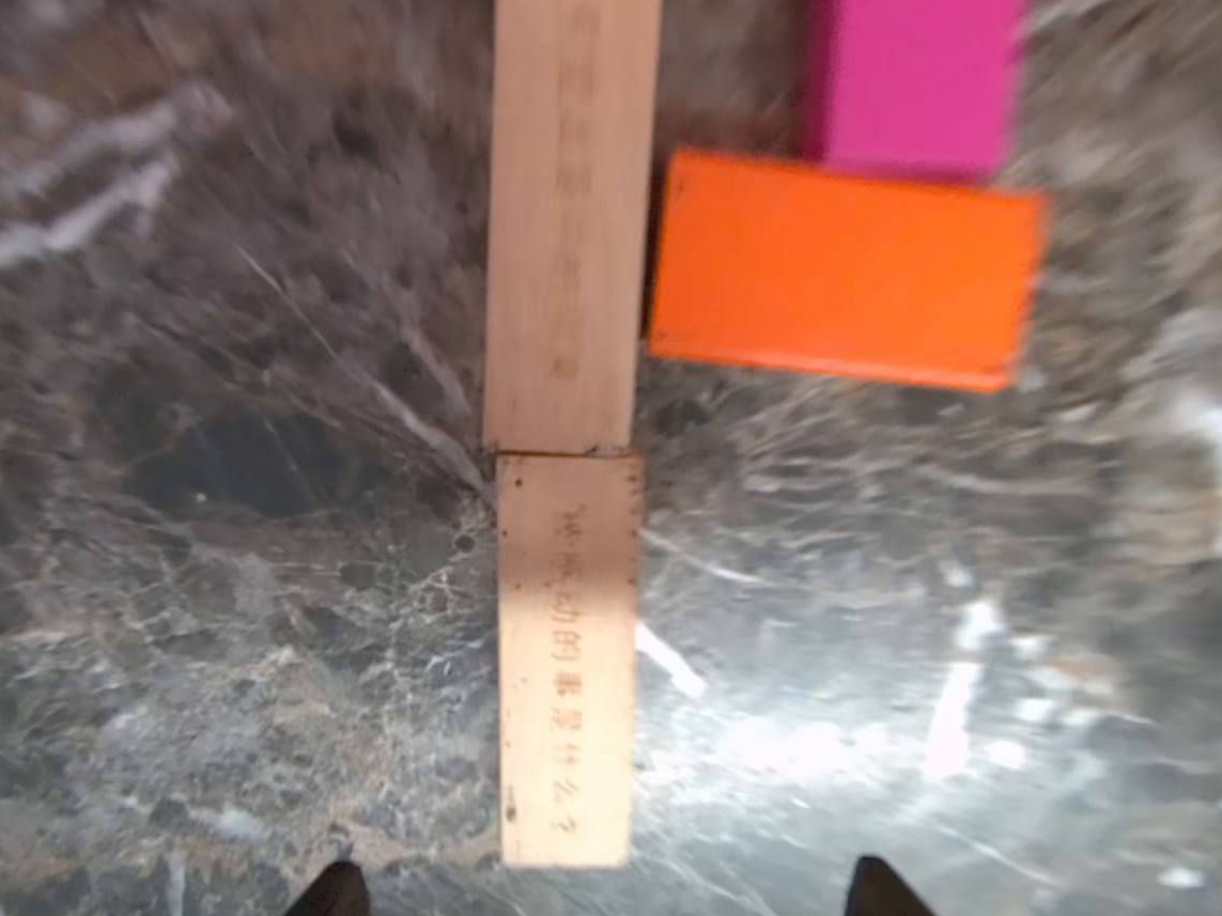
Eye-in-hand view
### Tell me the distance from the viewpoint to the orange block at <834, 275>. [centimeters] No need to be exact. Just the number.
12

